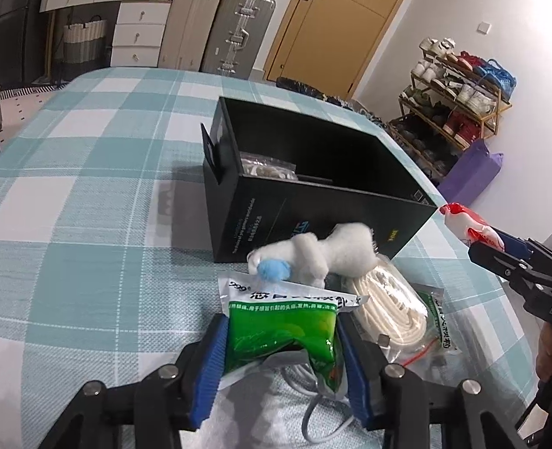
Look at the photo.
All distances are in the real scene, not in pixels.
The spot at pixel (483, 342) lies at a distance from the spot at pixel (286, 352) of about 267 mm.
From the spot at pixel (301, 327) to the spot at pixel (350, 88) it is 2797 mm.
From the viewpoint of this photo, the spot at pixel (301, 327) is 107 mm away.
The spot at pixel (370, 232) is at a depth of 202 mm.
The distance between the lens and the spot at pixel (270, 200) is 151 mm.
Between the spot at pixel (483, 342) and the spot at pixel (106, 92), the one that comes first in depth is the spot at pixel (483, 342).
